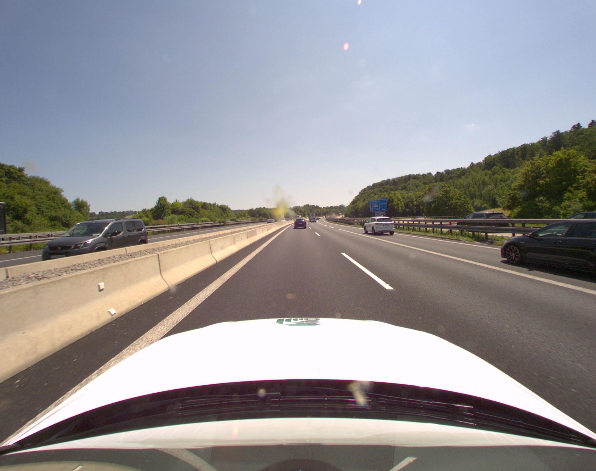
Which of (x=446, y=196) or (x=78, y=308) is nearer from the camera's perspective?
(x=78, y=308)

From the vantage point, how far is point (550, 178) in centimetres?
3364

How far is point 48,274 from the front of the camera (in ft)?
17.5

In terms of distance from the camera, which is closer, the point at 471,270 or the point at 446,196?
the point at 471,270

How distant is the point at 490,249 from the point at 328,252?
301 inches

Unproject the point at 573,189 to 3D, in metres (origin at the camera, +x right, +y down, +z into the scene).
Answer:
(29.80, -4.98, 29.30)

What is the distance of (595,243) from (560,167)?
35937mm

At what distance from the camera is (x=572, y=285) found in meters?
5.99

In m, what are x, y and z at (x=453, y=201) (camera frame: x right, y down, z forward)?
(32.31, -7.03, 56.15)

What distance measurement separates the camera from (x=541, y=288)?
19.0 feet

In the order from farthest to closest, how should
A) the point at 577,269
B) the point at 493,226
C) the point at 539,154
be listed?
the point at 539,154, the point at 493,226, the point at 577,269

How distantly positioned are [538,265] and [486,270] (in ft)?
5.13

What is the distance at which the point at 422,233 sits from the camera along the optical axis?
24008 millimetres

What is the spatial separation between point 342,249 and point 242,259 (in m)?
5.45

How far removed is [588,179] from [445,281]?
3375 centimetres

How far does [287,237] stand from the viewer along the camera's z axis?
22943mm

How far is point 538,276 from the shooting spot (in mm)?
7023

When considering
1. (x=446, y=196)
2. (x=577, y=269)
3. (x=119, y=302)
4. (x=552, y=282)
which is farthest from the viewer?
(x=446, y=196)

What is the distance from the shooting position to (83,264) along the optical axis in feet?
22.2

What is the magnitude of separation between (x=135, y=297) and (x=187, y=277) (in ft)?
7.25

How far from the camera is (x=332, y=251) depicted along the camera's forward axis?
495 inches

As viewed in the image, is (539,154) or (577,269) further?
(539,154)

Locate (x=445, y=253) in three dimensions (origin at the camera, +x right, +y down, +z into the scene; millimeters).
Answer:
(6195, 715, 11497)
